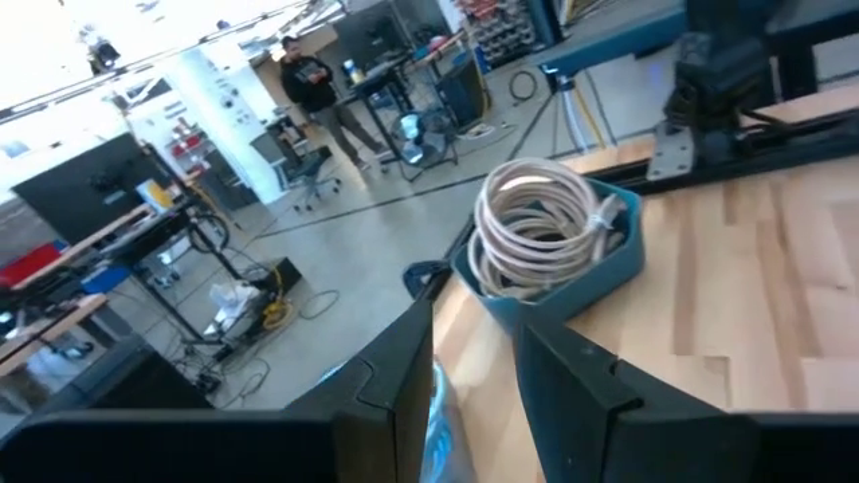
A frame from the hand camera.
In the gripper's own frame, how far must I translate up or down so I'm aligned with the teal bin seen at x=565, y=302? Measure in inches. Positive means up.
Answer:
-6.1
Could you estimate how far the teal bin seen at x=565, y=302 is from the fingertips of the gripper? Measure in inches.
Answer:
14.5
